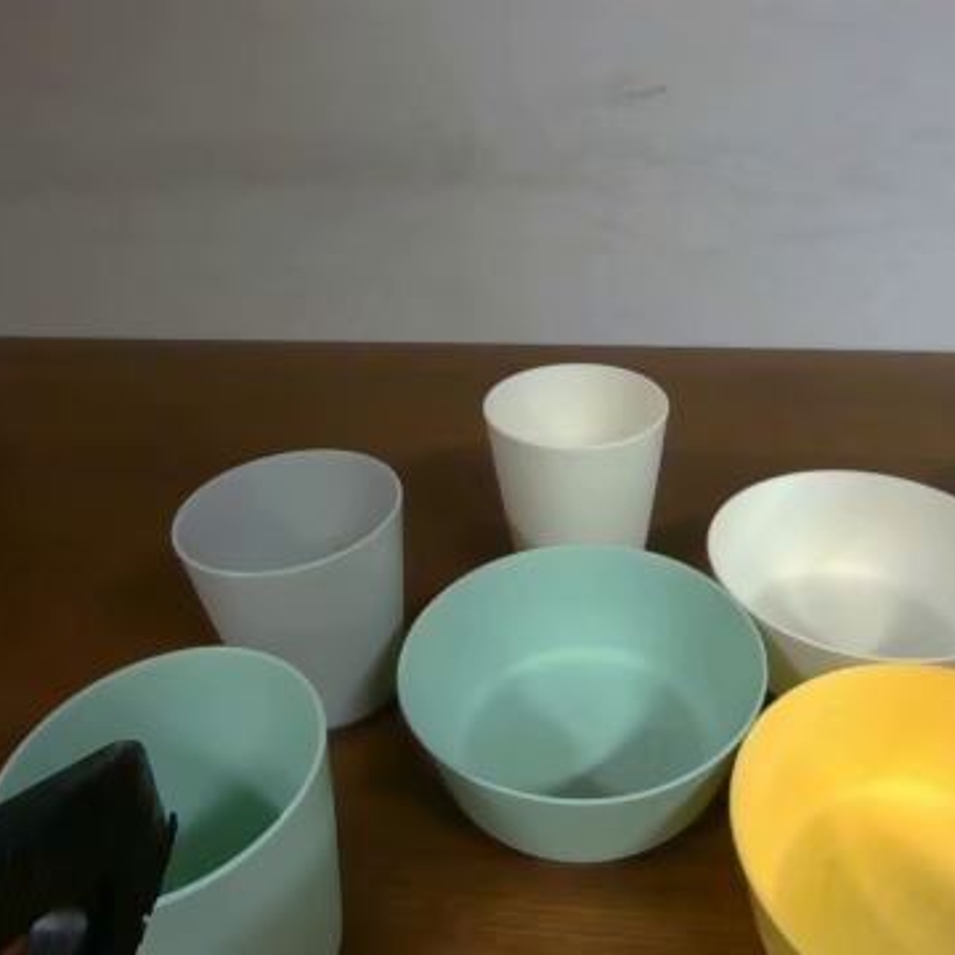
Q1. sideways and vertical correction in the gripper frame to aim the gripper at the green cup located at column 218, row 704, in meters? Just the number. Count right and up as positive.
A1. -0.100, -0.087

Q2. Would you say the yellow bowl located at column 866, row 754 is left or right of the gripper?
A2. right

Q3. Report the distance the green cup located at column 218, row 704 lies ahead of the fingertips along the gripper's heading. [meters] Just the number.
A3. 0.114

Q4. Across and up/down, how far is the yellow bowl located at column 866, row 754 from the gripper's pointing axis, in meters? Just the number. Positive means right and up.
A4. 0.092, -0.130

